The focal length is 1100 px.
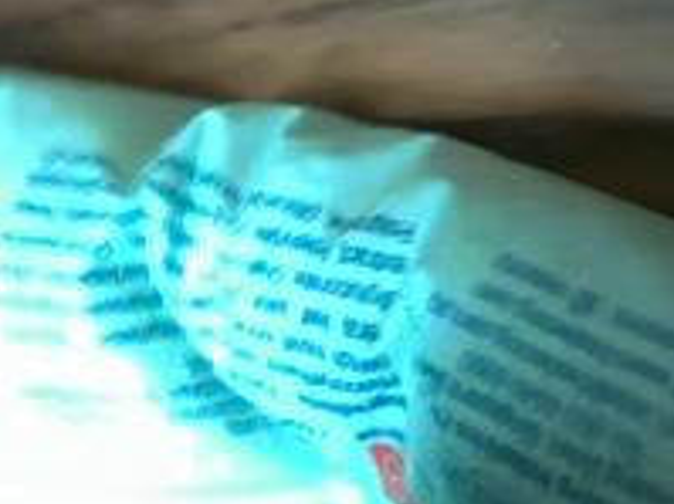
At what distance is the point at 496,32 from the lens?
9.3 cm

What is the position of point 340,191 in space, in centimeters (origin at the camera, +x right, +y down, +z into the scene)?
(0.1, -0.5, 9.2)

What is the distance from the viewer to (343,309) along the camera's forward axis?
9.0 centimetres

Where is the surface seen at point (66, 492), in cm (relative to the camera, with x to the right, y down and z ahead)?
(-2.5, 2.3, 11.5)

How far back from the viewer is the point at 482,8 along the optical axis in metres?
0.093

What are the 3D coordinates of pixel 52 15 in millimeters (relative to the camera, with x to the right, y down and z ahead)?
(-29, -25, 122)

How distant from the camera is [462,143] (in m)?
0.099

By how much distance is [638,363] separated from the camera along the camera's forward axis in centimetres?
7.1

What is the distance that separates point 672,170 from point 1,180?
6.0 centimetres

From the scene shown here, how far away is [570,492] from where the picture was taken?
0.072 metres

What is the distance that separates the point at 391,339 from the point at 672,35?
33mm

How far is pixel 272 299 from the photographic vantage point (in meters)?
0.094

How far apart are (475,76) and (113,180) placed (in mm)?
34

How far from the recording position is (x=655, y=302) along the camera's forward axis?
0.073m

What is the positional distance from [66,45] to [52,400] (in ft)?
0.122

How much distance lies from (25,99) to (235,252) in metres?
0.029

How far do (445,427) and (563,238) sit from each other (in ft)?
0.052

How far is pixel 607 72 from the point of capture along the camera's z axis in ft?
0.291
